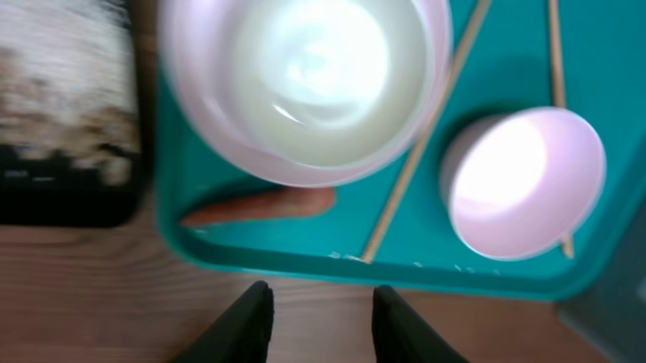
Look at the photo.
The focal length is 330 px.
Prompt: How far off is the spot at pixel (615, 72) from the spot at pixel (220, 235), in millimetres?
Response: 354 mm or so.

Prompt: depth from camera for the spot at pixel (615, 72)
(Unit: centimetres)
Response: Approximately 26.6 cm.

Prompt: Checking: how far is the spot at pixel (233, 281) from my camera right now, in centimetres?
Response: Somewhere near 29.8 cm.

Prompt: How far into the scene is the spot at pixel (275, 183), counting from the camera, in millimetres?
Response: 263 mm.

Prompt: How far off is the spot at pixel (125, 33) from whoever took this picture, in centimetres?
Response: It's 21.6 cm away.

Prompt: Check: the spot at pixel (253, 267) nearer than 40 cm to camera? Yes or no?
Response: Yes.

